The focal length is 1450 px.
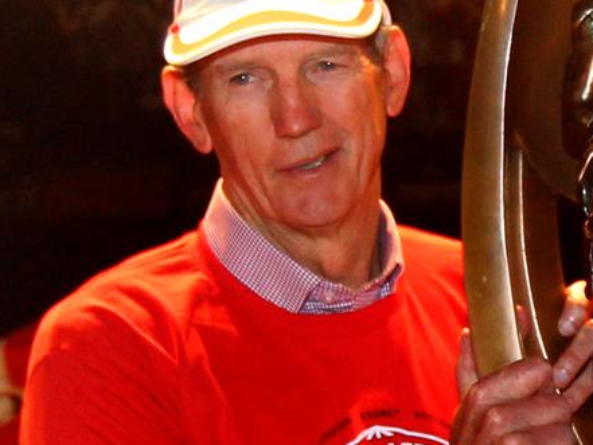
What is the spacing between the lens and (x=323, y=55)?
1.32 m

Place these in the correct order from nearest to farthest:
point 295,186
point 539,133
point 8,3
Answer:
1. point 539,133
2. point 295,186
3. point 8,3

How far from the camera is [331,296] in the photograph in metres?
1.39

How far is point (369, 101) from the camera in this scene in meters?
1.35

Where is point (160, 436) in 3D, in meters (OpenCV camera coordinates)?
(-0.12, 0.19, 1.30)

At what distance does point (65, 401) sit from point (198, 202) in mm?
760

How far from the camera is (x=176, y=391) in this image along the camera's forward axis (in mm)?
1302

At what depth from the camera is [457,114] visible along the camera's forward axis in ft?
6.81

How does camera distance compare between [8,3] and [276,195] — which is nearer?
[276,195]

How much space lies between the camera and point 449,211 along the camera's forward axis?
2078 millimetres

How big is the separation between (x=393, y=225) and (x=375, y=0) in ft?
0.81

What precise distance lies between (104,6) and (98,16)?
17 mm

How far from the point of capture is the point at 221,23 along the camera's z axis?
1.30m

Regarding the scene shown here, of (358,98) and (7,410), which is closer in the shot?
(358,98)

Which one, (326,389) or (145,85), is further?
(145,85)

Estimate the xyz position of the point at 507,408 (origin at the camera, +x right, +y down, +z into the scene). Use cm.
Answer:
(15, 13, 104)

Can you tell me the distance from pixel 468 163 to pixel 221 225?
389mm

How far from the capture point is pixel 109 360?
51.3 inches

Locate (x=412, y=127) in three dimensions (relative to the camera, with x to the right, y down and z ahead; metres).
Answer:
(0.17, -0.14, 2.08)

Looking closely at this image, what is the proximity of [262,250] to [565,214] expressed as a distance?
52 cm

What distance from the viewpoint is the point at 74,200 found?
1.98 m

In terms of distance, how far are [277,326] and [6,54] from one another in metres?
0.80

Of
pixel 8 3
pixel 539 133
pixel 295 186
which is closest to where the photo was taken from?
pixel 539 133
